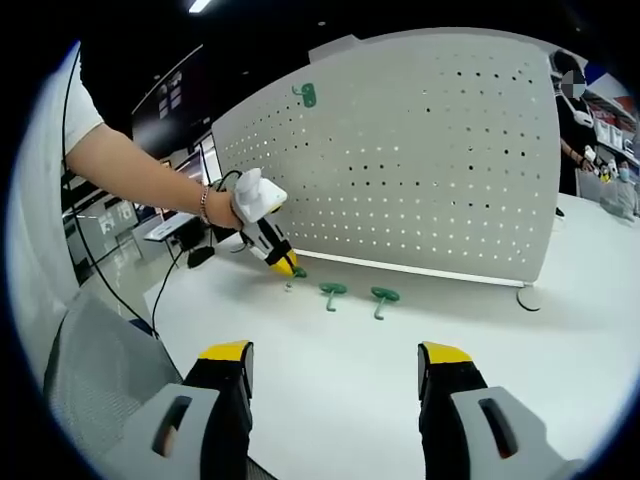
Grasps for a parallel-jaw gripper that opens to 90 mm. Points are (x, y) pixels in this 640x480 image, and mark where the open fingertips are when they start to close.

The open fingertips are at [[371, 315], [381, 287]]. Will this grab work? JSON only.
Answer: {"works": true}

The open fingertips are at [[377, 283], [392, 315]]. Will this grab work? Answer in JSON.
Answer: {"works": true}

